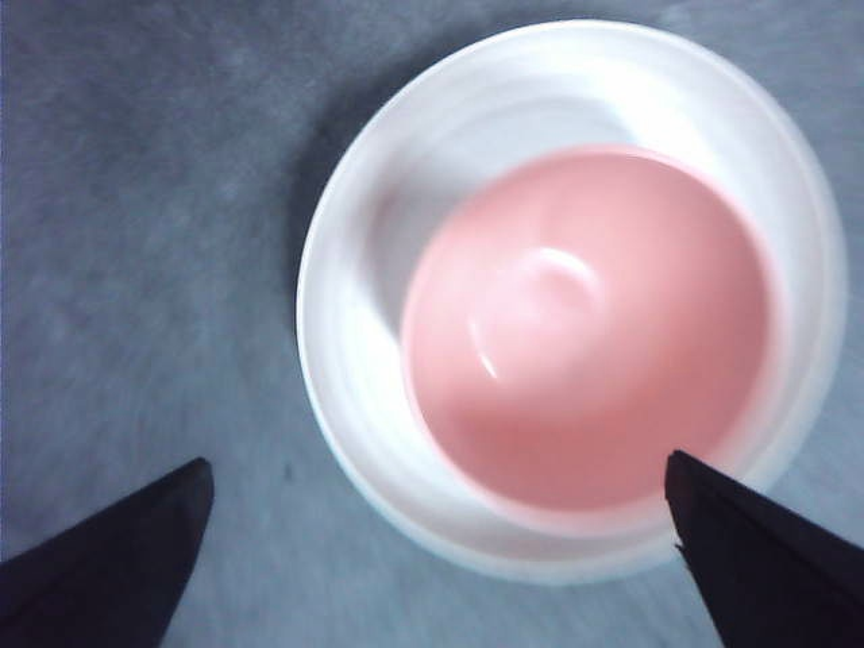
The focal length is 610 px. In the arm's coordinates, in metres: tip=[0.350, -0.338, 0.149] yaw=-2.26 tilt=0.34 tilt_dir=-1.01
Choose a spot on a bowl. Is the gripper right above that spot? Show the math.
Bowl: at (527, 93)
Where the gripper would land: (421, 413)
Error right in the image ≈ 0.041 m
Error up in the image ≈ 0.109 m
Image right, in the arm's axes = (cos(yaw), sin(yaw)) = (cos(-2.26), sin(-2.26)) = (-0.636, -0.772)
Image up, in the arm's axes = (-sin(yaw), cos(yaw)) = (0.772, -0.636)
Move = error right × image right + error up × image up = 0.041 × (-0.636, -0.772) + 0.109 × (0.772, -0.636) = (0.058, -0.101) m
Target = tip + move = (0.350, -0.338) + (0.058, -0.101) = (0.408, -0.439) m
Distance to move = √(0.058² + (-0.101)²) = 0.116 m
Lined up (within 0.02 m)? 0.116 ≥ 0.02, so no
